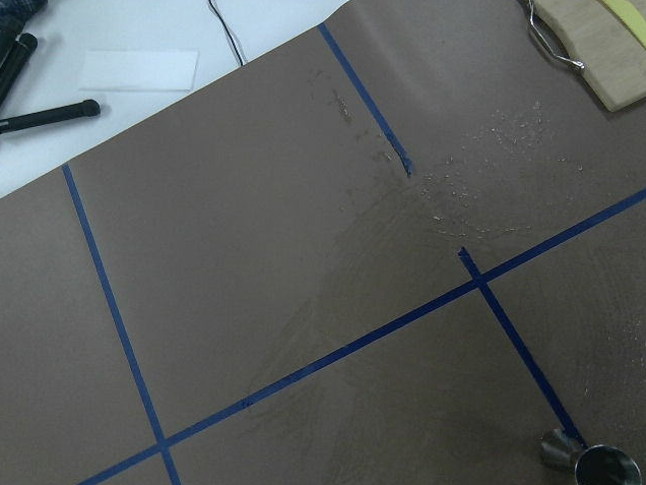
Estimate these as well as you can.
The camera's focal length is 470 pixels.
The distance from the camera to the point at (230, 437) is 522 millimeters.
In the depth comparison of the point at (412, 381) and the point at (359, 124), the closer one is the point at (412, 381).
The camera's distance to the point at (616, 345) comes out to 482 millimeters.
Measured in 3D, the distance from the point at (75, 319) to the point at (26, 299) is 78 millimeters.
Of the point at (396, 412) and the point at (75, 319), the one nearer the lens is the point at (396, 412).
